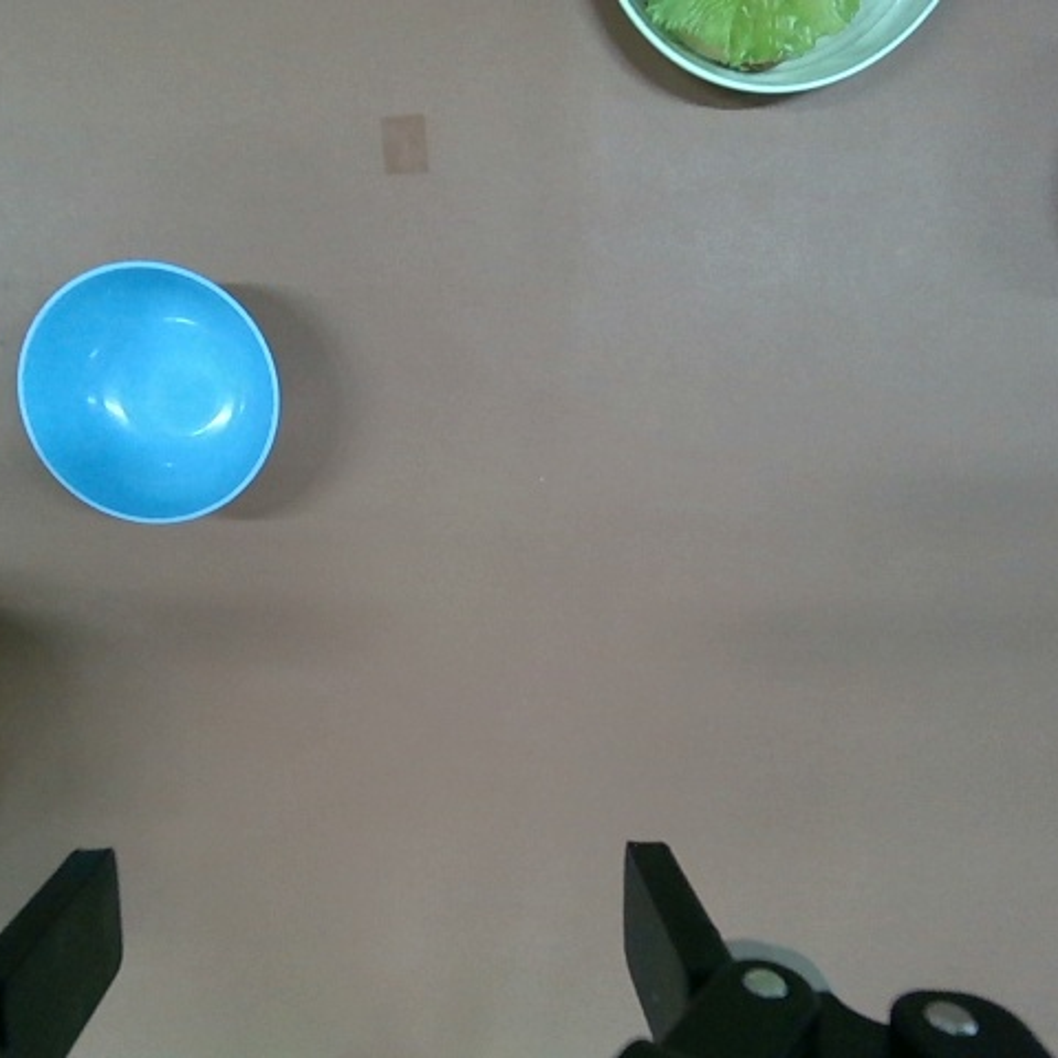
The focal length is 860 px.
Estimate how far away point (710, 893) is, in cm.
57.9
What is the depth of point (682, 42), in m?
0.43
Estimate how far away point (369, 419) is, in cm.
50.0
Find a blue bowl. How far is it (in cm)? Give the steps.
Position in the image: (146, 384)
Opposite edges: (18, 391), (278, 391)
Span in pixels = 278 - 18 = 260 px
Real span ~ 13.4 cm
Depth = focal length * real span / span in pixels = 860 * 13.4 / 260 = 44.3 cm
